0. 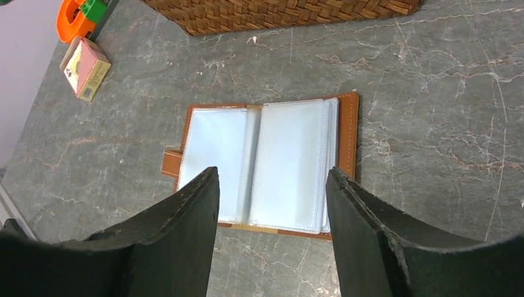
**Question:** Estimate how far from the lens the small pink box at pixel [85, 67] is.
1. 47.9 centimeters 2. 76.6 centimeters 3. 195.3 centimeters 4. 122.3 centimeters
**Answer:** 1

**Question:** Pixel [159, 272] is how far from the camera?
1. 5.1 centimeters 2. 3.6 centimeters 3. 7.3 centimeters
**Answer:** 3

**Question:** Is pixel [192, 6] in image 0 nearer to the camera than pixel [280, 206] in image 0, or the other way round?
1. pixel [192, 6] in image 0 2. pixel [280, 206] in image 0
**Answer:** 2

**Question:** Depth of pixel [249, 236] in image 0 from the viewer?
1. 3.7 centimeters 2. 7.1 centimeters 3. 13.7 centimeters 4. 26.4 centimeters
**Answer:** 4

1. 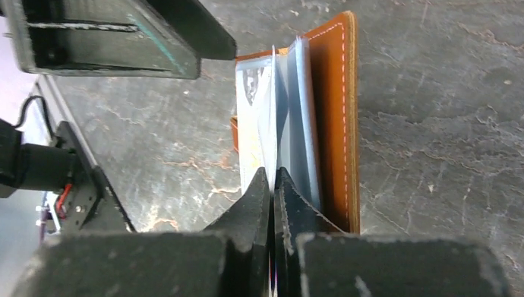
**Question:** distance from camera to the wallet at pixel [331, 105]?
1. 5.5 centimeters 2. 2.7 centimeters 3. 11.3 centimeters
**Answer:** 3

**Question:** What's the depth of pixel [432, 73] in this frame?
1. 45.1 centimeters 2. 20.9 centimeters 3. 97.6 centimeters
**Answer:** 2

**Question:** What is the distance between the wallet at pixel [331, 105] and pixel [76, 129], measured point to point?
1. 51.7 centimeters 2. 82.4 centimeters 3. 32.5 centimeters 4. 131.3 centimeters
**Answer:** 1

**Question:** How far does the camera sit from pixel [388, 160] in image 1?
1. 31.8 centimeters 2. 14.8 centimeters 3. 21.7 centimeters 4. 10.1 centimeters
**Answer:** 3

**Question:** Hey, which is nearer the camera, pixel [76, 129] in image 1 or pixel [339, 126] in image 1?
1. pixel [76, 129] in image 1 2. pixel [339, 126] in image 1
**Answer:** 2

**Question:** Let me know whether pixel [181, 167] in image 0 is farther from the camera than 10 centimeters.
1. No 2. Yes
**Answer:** 2

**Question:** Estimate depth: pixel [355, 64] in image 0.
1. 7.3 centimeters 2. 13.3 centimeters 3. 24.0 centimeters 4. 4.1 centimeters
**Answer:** 3

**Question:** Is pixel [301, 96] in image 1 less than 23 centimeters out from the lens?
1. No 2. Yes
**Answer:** 2

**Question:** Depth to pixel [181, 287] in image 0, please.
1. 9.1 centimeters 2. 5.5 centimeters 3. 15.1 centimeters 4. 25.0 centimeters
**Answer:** 1

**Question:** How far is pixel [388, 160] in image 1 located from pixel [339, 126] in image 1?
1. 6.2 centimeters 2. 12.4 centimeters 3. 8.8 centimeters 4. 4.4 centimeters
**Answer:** 2

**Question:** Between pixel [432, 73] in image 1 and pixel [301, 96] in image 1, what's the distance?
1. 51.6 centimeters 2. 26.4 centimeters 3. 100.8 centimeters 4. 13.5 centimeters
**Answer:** 4

